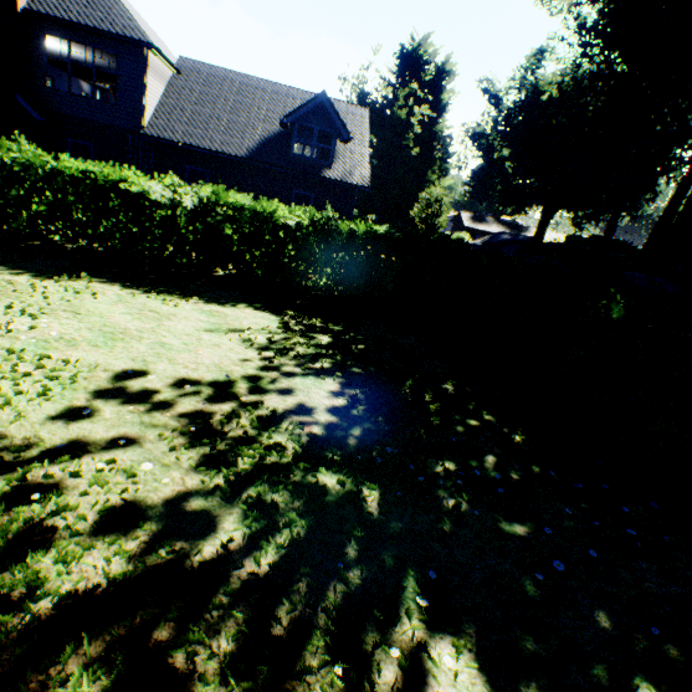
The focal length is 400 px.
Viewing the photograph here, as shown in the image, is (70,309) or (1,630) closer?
(1,630)

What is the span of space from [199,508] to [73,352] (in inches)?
144

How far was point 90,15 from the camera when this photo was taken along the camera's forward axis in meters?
15.6

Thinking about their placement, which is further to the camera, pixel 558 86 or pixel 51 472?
pixel 558 86

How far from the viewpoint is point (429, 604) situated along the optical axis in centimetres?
331

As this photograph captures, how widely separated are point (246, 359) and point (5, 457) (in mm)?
3382

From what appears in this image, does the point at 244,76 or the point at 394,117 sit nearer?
the point at 244,76

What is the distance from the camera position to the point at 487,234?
66872 millimetres

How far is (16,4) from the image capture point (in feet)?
47.5

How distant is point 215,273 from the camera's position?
11.4m

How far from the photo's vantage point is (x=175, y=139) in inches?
682

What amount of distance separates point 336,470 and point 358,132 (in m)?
21.2

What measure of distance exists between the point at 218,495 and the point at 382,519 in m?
1.60

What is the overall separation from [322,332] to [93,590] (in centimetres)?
642

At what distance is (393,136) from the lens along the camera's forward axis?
45803mm

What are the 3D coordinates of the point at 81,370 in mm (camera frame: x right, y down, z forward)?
(-3558, 324, 5305)

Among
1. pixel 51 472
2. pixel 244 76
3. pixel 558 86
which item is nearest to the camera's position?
pixel 51 472

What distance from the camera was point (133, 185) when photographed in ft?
31.5

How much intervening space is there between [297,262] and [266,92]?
15.5 m

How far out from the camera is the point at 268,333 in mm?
7970

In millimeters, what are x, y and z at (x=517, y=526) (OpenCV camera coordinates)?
(1838, 1926, 4409)

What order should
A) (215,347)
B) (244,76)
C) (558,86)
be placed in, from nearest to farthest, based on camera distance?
(215,347)
(244,76)
(558,86)

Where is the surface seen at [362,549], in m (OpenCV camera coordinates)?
(0.14, 1.79, 3.61)
